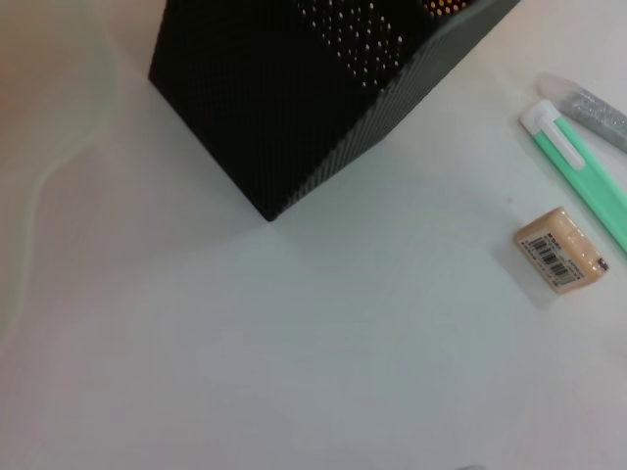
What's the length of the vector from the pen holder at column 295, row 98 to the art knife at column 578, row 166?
0.169 m.
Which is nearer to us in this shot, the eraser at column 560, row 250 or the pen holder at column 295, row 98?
The pen holder.
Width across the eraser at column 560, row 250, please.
0.033 m.
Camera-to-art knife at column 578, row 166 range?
0.278 m.
